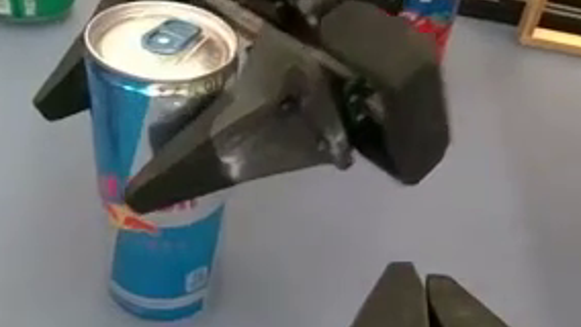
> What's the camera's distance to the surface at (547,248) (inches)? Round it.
15 in, roughly.
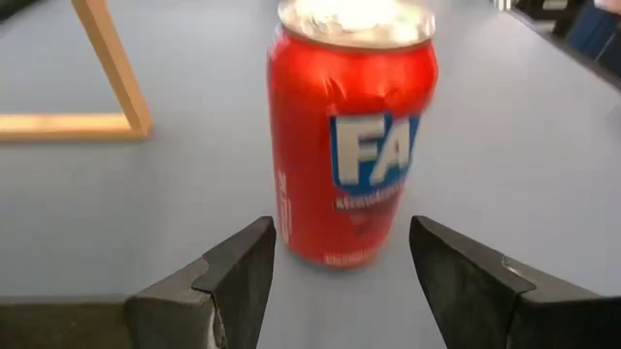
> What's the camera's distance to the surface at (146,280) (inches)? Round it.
6 in, roughly.
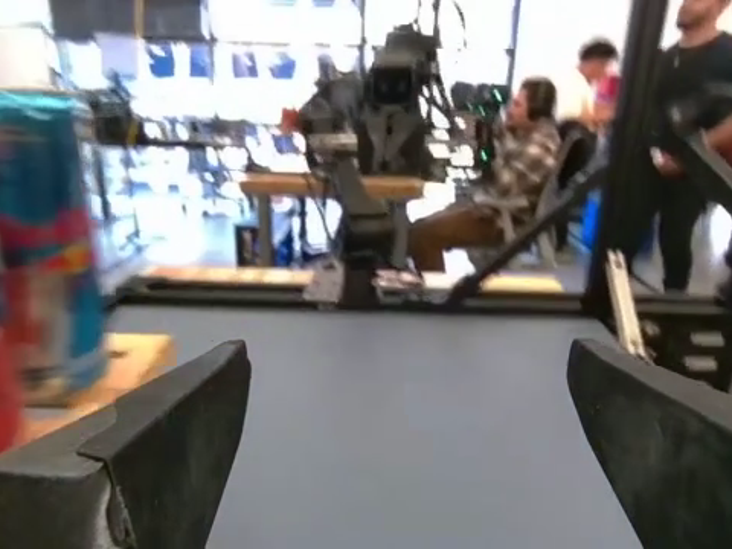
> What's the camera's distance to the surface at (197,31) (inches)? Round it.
163 in, roughly.
